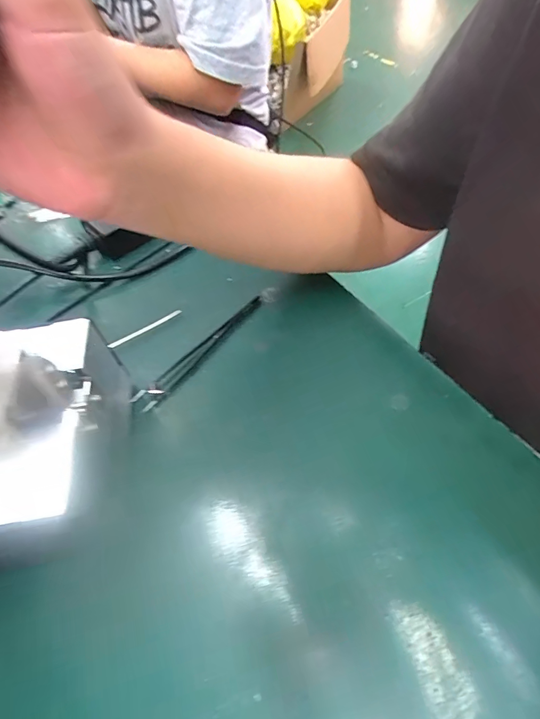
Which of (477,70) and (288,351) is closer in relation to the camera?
(477,70)

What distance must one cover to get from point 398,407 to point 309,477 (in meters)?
0.08

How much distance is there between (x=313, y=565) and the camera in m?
0.26

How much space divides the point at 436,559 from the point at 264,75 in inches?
26.76

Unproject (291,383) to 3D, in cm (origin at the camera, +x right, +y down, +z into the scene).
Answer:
(1.6, 1.9, 31.2)

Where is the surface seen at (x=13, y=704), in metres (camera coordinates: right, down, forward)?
(-0.133, 0.178, 0.210)

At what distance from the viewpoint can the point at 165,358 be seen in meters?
0.33

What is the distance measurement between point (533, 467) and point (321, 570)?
0.15 meters

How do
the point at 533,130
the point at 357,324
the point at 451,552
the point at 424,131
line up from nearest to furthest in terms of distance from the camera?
the point at 533,130 < the point at 451,552 < the point at 424,131 < the point at 357,324

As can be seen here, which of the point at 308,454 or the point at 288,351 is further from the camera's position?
the point at 288,351

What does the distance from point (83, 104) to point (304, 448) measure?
23.0cm

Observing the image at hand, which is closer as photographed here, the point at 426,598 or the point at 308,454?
the point at 426,598

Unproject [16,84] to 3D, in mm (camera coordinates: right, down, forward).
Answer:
(-92, -100, 149)

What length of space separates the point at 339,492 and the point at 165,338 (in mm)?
186

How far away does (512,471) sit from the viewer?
25.8cm

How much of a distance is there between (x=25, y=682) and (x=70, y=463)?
4.57 inches

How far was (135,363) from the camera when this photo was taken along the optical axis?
1.080 feet

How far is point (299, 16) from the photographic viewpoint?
1.89 m

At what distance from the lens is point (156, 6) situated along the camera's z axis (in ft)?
1.93

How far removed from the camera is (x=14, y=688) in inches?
8.36

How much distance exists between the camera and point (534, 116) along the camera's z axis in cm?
22.1

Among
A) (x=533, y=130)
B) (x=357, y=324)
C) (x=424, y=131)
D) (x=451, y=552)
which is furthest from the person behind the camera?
(x=357, y=324)

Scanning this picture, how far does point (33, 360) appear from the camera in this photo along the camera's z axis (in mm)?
221
